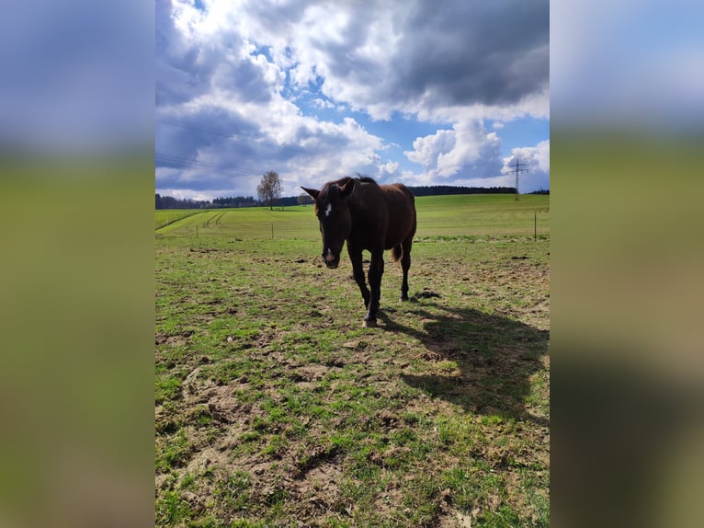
Prompt: How far away does the horse at pixel (366,230) sit from the point where this was shot?
[A] 2.93 m
[B] 4.13 m
Response: [B]

